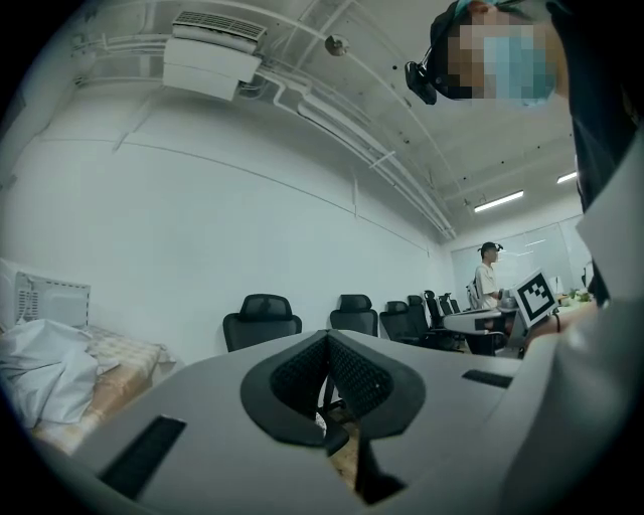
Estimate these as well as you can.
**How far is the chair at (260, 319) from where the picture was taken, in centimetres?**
Approx. 91.0 cm.

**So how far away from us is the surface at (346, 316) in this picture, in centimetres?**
Approx. 132.6 cm.

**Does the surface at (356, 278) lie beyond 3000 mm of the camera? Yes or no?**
No.

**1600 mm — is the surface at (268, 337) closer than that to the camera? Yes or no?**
Yes.

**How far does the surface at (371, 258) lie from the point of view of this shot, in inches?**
Approx. 72.6 in.

